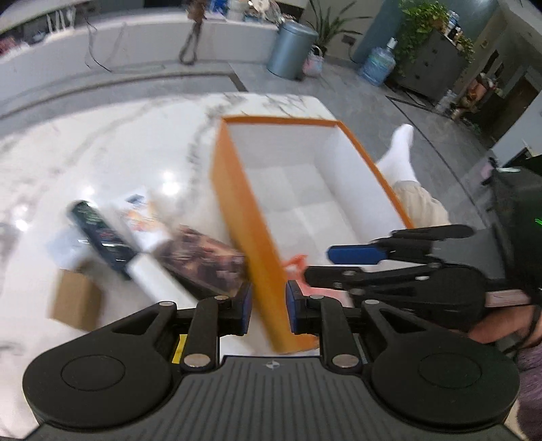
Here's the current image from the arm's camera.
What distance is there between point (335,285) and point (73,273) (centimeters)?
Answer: It comes to 25.7 centimeters.
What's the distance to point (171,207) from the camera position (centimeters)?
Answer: It's 34.6 centimeters away.
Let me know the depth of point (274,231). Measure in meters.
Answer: Its depth is about 0.377 meters.
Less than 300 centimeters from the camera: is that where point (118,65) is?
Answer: Yes
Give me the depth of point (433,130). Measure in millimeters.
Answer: I'd say 2130 millimeters.
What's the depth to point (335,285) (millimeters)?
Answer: Close to 182 millimeters.
